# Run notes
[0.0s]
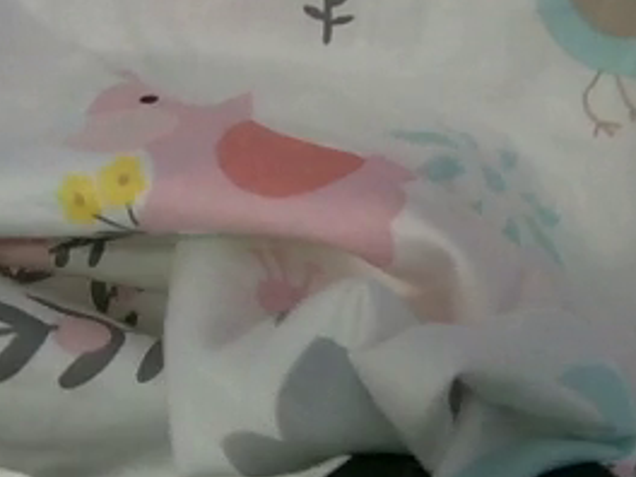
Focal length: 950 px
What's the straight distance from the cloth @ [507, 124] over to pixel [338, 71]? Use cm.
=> Just about 3.2 centimetres.
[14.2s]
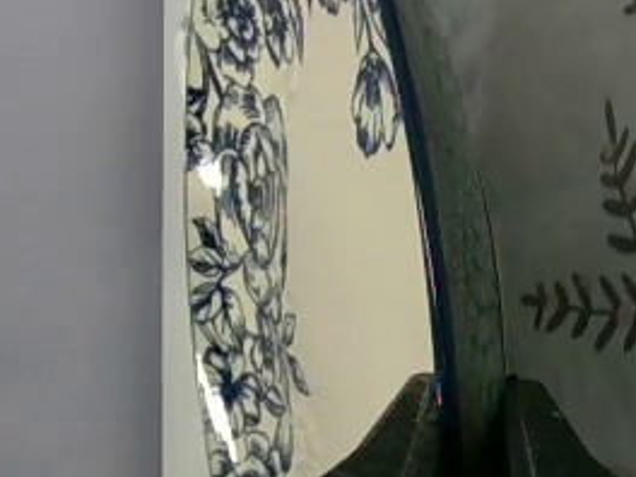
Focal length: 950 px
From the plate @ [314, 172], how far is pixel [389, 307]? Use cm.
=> Just about 4.6 centimetres.
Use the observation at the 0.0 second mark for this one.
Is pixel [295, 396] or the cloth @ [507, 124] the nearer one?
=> Pixel [295, 396] sits closer.
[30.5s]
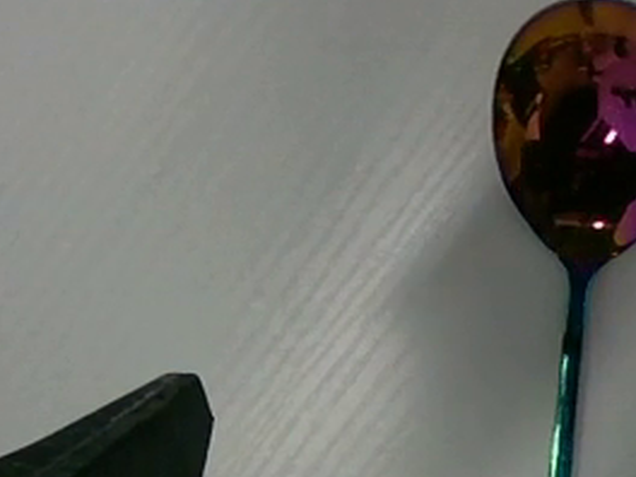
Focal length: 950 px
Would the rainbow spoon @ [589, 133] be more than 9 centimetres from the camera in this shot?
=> yes
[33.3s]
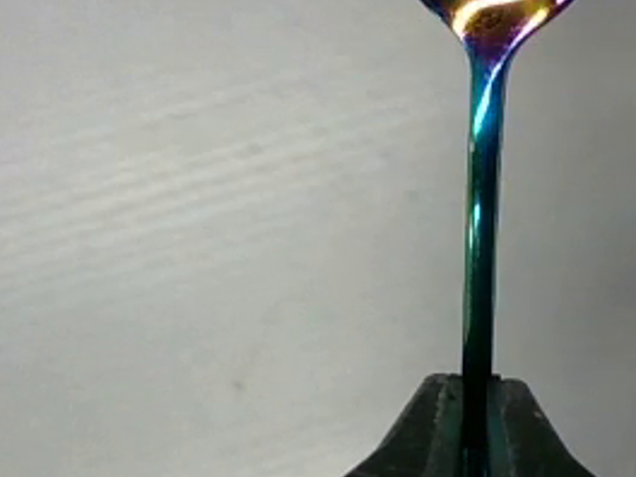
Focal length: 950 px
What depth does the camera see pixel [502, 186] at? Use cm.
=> 22.3 centimetres from the camera.
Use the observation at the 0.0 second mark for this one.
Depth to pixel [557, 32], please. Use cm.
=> About 17.2 centimetres.
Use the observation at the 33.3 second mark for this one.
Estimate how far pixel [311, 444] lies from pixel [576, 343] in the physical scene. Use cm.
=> roughly 7.0 centimetres
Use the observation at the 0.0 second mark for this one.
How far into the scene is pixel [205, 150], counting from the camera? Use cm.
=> Estimated at 15.0 centimetres.
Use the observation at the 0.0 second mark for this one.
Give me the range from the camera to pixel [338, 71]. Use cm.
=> Looks like 17.3 centimetres.
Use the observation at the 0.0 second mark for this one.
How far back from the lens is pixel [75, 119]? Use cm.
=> It's 16.2 centimetres away.
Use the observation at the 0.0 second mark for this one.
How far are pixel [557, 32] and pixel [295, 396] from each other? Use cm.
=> Looks like 9.4 centimetres.
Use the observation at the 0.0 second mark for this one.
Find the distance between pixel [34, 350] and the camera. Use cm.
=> Looks like 14.5 centimetres.
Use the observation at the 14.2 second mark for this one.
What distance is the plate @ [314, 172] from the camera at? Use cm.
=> The camera is 25.0 centimetres from the plate @ [314, 172].
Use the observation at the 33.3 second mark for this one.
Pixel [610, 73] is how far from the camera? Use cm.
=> It's 21.6 centimetres away.
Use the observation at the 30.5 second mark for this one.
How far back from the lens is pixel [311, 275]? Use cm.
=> Depth: 21.5 centimetres.
